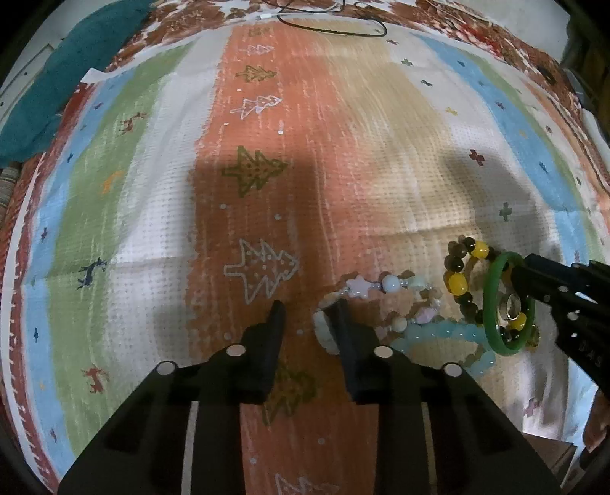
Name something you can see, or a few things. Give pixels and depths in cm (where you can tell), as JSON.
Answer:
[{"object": "striped cloth", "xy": [343, 133], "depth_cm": 15.4}, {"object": "pale star-bead bracelet", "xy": [358, 287]}]

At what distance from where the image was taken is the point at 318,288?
0.121 metres

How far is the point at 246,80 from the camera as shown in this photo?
6.86 inches

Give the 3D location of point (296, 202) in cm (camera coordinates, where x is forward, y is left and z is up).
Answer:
(13.6, 0.8, 2.9)

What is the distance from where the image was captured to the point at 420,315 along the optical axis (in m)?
0.117

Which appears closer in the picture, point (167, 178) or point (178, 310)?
point (178, 310)

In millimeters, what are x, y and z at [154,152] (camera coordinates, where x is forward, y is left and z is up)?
(147, 125, 80)

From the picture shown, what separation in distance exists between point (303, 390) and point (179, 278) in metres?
0.089

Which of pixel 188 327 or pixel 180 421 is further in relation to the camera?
pixel 188 327

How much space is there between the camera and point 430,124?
164mm

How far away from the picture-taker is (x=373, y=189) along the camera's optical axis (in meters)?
0.141

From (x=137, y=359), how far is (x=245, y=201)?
0.386ft

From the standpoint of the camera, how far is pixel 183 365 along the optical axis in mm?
101

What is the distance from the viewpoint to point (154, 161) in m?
0.143

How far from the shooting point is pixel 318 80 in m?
0.176

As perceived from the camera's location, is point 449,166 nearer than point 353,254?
No

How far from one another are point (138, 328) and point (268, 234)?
98 mm

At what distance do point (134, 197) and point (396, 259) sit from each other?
0.184 m
